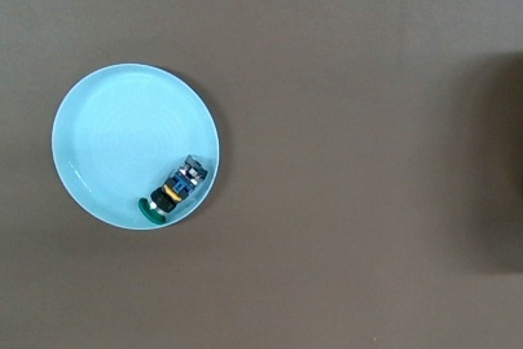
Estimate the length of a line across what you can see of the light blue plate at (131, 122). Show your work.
Physical size: about 18.6 cm
Edge pixels: (52, 146), (218, 146)
Apparent size = 218 - 52 = 166 px
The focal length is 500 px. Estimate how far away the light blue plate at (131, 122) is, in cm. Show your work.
Distance from the camera = focal length * physical size / apparent size = 500 * 18.6 / 166 = 56.0 cm
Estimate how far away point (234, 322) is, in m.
0.617
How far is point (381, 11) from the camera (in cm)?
53.0
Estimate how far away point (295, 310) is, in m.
0.611
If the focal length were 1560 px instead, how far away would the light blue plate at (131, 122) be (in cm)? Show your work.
Distance from the camera = focal length * physical size / apparent size = 1560 * 18.6 / 166 = 174.8 cm
